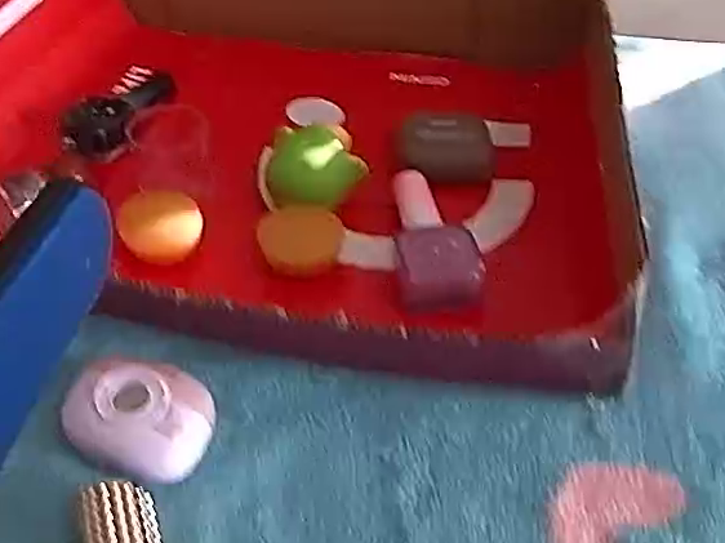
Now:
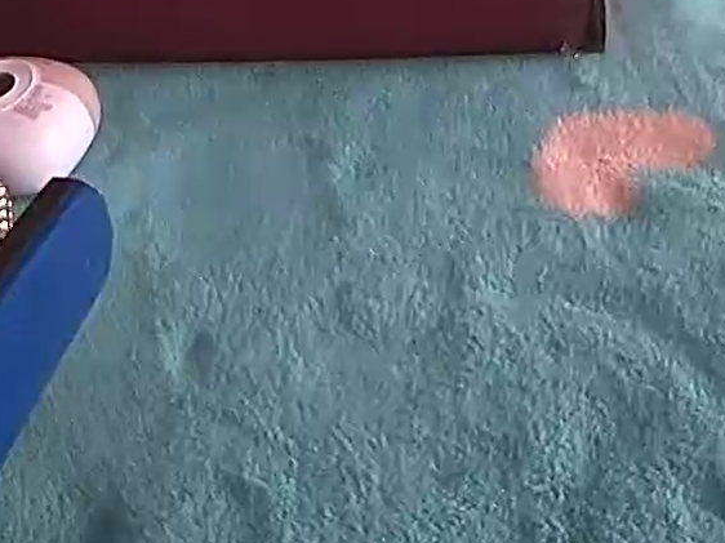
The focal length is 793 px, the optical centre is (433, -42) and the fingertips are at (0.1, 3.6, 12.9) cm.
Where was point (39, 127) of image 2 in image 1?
[174, 445]
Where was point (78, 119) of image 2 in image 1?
[201, 431]
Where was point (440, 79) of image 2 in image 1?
[489, 411]
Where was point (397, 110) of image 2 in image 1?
[452, 440]
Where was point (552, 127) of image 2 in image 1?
[568, 473]
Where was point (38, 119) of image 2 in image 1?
[173, 439]
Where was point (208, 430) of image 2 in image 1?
out of view
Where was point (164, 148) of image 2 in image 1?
[266, 450]
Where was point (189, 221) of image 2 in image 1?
[290, 523]
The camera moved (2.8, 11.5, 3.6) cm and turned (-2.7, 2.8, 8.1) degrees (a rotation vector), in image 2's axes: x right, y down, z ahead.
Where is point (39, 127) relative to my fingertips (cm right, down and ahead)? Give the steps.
In image 1: (174, 445)
Lens distortion: too large to triangulate
Estimated depth ≈ 18.0 cm
Right of the camera ≈ -10.0 cm
Down from the camera ≈ 4.3 cm
From the fingertips = (right, down, depth) − fingertips = (-10.0, 4.3, 18.0) − (0.1, 3.6, 12.9) = (-10.1, 0.7, 5.1) cm
Between the fingers? no
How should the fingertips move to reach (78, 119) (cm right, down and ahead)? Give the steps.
In image 1: (201, 431)
Lens distortion: too large to triangulate
Estimated depth ≈ 18.9 cm
Right of the camera ≈ -9.3 cm
Down from the camera ≈ 4.2 cm
From the fingertips = (right, down, depth) − fingertips = (-9.3, 4.2, 18.9) − (0.1, 3.6, 12.9) = (-9.4, 0.6, 6.0) cm
Between the fingers? no
